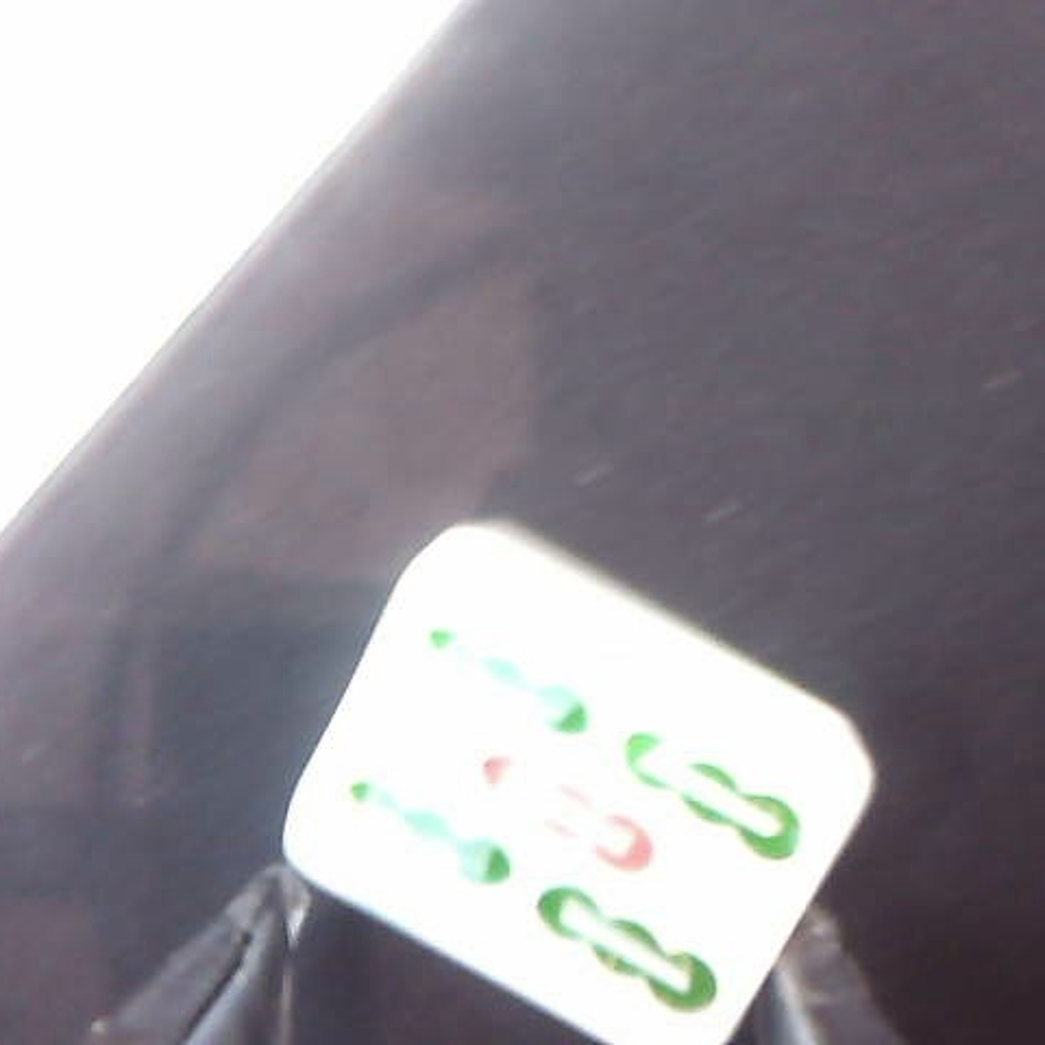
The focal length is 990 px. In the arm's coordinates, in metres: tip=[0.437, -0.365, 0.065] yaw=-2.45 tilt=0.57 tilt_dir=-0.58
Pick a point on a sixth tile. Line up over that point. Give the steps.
Sixth tile: pixel (578, 780)
Where the gripper would land: (518, 920)
Error right in the image ~ 0.008 m
Error up in the image ~ 0.016 m
Image right, in the arm's axes = (cos(yaw), sin(yaw)) = (cos(-2.45), sin(-2.45)) = (-0.770, -0.638)
Image up, in the arm's axes = (-sin(yaw), cos(yaw)) = (0.638, -0.770)
Move = error right * image right + error up * image up = 0.008 * (-0.770, -0.638) + 0.016 * (0.638, -0.770) = (0.004, -0.017) m
New position = tip + move = (0.437, -0.365) + (0.004, -0.017) = (0.441, -0.382) m
Distance to move = sqrt(0.004**2 + (-0.017)**2) = 0.017 m
Lined up before moving (within 0.02 m)? 0.017 < 0.02, so yes
